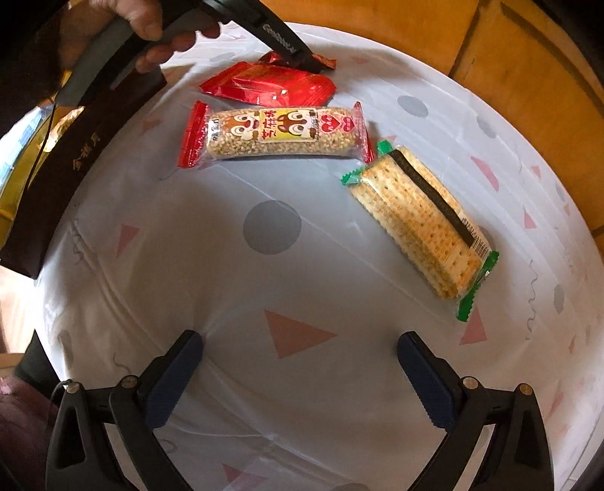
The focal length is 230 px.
The point at 364,425 is how far from the camera?
[A] 47 mm
[B] 98 mm
[C] 22 mm
[D] 205 mm
[B] 98 mm
Compared with the point at 413,358, is the point at 462,201 closer to the camera?
[A] Yes
[B] No
[B] No
Please tell me the depth of the point at 177,298 as seen from the camera.
[A] 21 mm
[B] 65 mm
[C] 37 mm
[D] 113 mm
[D] 113 mm
From the camera's viewpoint, is the point at 405,130 closer in than the point at 373,375?
[A] Yes
[B] No
[B] No
What's the as-the-crow-flies distance from the point at 413,358 to the point at 373,375? Use millimeters.
26 mm
